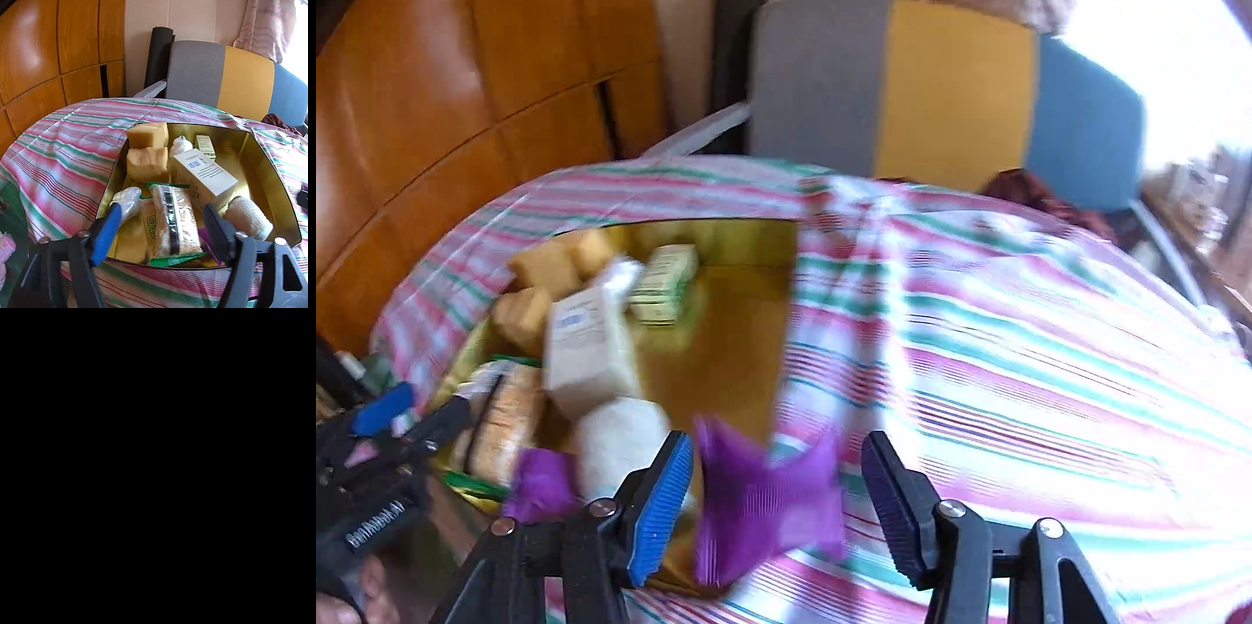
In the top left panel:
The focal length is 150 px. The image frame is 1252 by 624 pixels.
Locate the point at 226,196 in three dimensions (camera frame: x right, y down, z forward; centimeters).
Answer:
(10.1, 5.8, 17.9)

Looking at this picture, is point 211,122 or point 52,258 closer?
point 52,258

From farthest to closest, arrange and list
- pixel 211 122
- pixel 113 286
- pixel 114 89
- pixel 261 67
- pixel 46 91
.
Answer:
pixel 114 89
pixel 261 67
pixel 46 91
pixel 211 122
pixel 113 286

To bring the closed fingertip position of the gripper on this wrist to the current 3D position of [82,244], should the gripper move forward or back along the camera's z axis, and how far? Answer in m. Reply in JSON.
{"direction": "back", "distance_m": 0.067}

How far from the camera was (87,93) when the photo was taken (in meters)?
0.897

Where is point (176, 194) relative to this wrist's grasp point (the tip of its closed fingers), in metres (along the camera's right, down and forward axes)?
(0.022, 0.005, 0.049)

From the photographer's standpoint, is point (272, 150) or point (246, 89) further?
point (246, 89)

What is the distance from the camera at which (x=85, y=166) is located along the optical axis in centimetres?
28.9

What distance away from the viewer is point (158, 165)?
0.210 metres

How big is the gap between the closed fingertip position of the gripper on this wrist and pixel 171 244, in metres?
0.044

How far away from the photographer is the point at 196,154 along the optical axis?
229mm

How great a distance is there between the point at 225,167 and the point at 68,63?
95.6cm

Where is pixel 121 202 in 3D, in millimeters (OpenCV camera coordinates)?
(-42, 61, 177)

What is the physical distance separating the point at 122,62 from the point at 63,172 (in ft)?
4.190

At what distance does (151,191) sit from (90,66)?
103.3 centimetres

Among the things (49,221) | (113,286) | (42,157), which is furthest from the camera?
(42,157)

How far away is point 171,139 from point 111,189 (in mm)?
194

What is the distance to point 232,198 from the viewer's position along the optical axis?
21.8cm

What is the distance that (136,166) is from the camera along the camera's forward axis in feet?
0.704

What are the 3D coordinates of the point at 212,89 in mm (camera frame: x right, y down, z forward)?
(386, -443, 860)

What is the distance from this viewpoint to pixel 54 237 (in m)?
0.160

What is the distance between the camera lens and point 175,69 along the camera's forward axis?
2.944 feet

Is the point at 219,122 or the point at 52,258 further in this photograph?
the point at 219,122

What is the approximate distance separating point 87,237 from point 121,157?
6.99 inches

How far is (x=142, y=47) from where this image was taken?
1077 millimetres

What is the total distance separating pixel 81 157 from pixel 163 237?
270mm

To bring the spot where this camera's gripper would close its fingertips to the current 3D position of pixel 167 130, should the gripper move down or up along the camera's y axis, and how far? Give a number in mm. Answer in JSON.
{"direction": "up", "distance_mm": 97}
